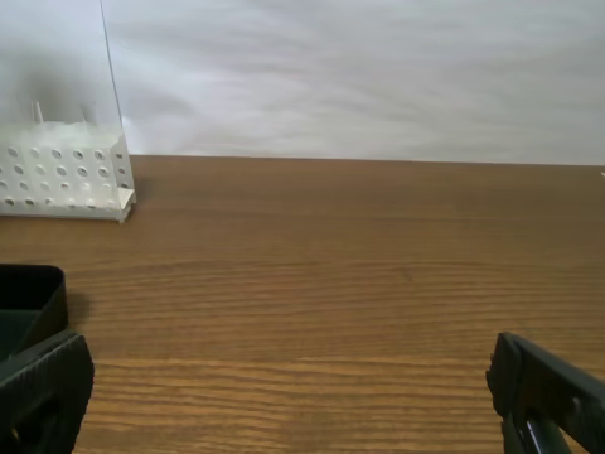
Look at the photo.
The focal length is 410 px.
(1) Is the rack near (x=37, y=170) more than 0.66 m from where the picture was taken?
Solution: No
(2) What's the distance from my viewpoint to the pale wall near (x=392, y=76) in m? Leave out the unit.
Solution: 0.585
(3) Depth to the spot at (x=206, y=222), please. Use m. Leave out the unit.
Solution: 0.468
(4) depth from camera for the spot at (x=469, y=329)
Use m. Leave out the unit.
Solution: 0.350
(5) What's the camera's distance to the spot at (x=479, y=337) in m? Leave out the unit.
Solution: 0.344
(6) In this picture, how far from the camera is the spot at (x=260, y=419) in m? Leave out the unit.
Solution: 0.268
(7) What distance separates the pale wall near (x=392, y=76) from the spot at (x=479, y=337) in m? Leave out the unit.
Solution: 0.389
